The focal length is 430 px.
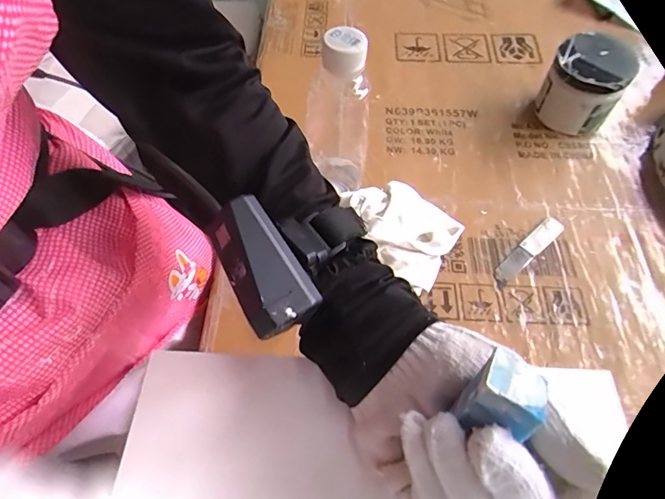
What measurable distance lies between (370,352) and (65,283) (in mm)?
194

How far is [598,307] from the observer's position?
0.392m

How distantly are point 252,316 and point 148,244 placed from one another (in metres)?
0.159

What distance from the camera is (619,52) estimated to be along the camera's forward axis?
44.9cm

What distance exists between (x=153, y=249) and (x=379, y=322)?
0.194 metres

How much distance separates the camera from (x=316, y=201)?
0.254m

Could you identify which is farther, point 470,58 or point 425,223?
point 470,58

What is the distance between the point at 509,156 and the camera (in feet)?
1.601

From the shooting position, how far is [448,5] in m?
0.589

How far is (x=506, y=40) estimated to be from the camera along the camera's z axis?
56.2cm

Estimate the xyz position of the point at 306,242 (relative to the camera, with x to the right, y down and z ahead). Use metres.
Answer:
(-0.014, -0.003, 0.231)

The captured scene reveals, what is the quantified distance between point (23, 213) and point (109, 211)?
0.066m

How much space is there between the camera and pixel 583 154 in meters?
0.475

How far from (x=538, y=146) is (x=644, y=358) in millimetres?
241

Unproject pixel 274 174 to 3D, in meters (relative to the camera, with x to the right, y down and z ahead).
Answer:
(-0.033, -0.042, 0.244)

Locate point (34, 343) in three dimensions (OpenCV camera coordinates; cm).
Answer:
(-17.4, 5.5, 25.4)

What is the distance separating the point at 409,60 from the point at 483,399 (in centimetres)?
49.6

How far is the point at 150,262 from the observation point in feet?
1.058

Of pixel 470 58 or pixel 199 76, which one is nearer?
pixel 199 76

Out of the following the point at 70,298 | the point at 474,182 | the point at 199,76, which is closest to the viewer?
the point at 199,76

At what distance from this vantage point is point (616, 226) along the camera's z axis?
17.04 inches

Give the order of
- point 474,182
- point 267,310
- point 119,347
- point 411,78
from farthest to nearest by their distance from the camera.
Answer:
1. point 411,78
2. point 474,182
3. point 119,347
4. point 267,310

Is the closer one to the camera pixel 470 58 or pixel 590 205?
pixel 590 205
